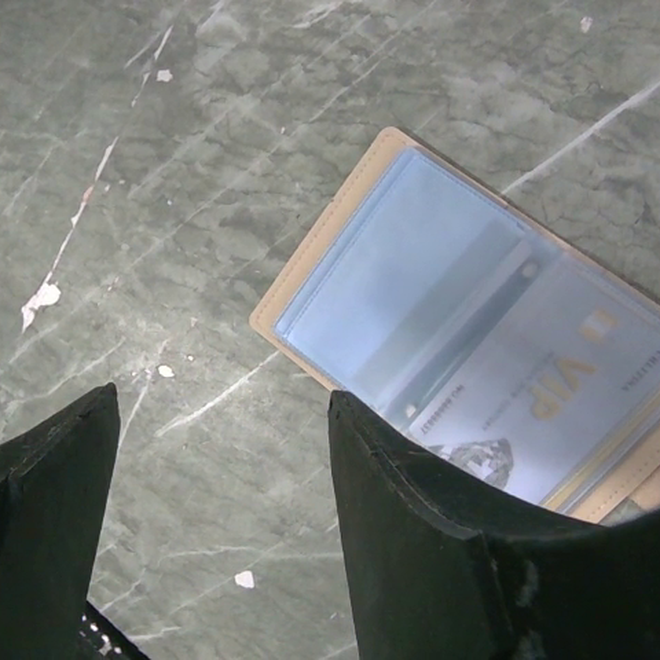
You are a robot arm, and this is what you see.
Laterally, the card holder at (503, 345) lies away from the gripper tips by 0.106 m right.
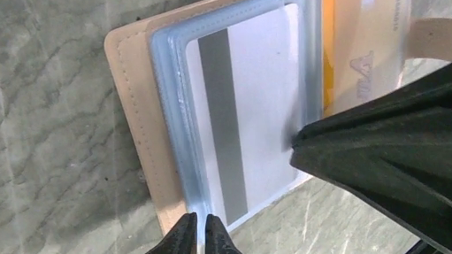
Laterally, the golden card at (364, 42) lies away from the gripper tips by 0.076 m right.
